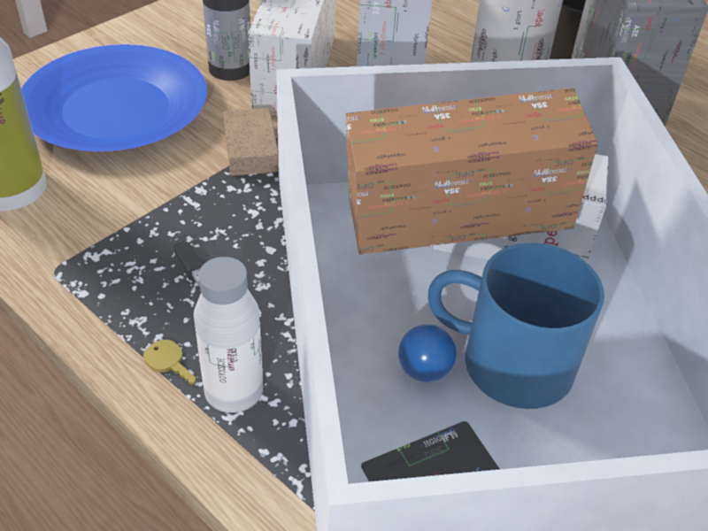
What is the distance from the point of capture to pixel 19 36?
2.686 meters

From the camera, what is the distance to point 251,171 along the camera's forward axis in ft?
2.624

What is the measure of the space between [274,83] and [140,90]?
0.150 m

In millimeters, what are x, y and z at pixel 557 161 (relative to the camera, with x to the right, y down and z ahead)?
(140, -72, 590)

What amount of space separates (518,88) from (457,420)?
303 millimetres

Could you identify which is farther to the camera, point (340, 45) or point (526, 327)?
point (340, 45)

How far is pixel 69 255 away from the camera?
72.0cm

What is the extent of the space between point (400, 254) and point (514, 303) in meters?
0.115

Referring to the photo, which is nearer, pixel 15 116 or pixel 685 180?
pixel 685 180

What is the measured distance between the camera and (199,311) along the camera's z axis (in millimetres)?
557

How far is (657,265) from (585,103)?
0.560ft

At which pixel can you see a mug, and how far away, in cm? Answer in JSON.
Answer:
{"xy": [534, 298], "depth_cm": 65.9}

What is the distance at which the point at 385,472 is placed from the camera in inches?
22.95

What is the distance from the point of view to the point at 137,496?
159.8 cm

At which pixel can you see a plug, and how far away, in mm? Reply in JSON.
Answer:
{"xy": [188, 260], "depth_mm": 702}

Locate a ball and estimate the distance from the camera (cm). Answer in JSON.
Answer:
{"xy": [427, 353], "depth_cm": 60.9}

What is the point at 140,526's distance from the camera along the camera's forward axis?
155.8cm

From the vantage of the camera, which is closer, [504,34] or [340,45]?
[504,34]

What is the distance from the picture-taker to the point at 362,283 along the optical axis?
2.317 feet

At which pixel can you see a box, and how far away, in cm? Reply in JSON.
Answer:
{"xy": [467, 169], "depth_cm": 58.4}

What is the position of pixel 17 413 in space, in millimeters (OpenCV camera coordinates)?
(-673, 296, 1714)
